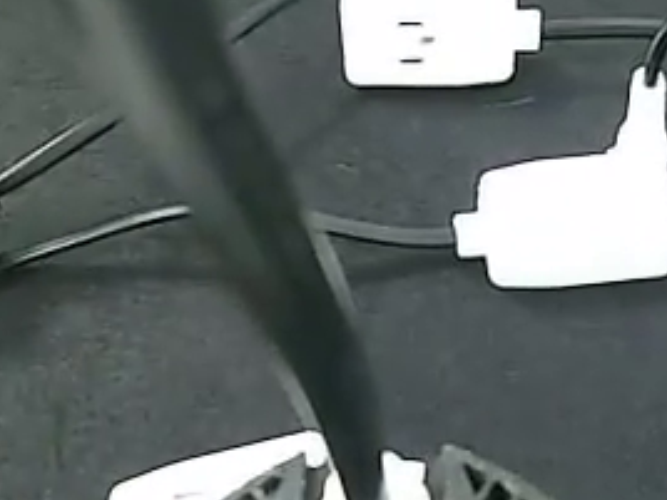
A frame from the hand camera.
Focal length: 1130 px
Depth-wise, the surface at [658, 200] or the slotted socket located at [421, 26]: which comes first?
The surface at [658, 200].
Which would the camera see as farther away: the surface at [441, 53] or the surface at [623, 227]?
The surface at [441, 53] is the more distant one.
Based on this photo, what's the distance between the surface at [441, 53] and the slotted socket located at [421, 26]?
Estimated: 1 centimeter.
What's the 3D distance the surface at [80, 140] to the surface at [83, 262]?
Looks like 3 centimeters.
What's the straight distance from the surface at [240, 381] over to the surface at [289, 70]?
Around 11 centimeters, point to point.
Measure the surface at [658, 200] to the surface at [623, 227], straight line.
I get 1 centimeter.
